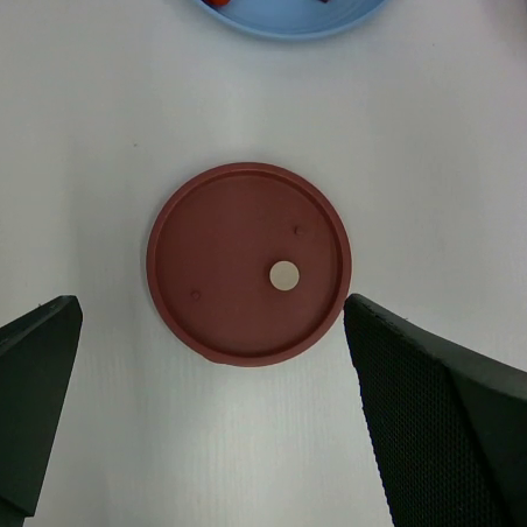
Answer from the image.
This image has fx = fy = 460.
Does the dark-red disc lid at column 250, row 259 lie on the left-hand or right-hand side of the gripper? Right.
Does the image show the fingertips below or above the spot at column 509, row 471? Above.
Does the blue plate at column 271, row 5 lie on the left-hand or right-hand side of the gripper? Right.
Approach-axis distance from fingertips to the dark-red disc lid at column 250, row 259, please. 12.5 centimetres.
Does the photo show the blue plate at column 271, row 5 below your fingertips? No.
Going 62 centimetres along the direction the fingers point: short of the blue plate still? No.
